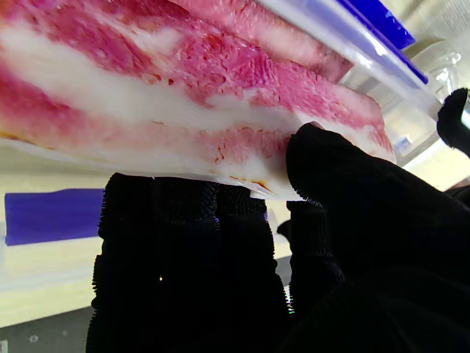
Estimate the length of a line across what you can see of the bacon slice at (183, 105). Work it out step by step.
Real size ~ 5.6 cm
Opposite edges: (170, 175), (201, 20)
Size in the image = sqrt((201 - 170)**2 + (175 - 20)**2) = 158 px
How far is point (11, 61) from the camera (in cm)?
6.6
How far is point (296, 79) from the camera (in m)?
0.11
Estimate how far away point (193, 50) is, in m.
0.09
